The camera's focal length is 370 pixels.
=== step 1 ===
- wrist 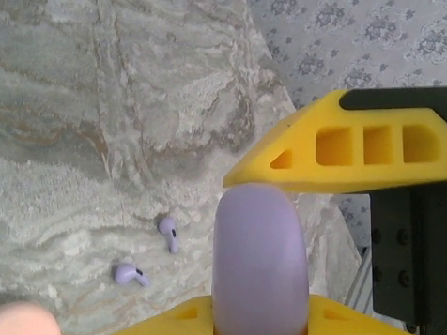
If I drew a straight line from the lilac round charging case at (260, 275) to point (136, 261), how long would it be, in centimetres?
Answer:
25.3 centimetres.
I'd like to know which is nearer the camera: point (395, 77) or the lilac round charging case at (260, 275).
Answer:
The lilac round charging case at (260, 275).
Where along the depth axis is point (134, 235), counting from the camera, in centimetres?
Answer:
31.2 centimetres.
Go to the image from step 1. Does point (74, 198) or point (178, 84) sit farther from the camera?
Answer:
Point (178, 84).
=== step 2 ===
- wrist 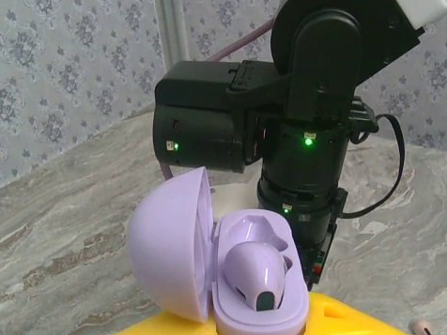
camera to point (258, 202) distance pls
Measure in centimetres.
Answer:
24.1 centimetres.
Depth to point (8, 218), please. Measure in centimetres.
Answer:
49.1 centimetres.
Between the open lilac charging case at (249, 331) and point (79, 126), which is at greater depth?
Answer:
Point (79, 126).
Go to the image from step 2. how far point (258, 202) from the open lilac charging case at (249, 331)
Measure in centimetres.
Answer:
17.5 centimetres.
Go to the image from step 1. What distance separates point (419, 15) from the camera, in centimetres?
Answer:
53.6 centimetres.
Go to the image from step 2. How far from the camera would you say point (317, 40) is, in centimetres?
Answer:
16.7 centimetres.
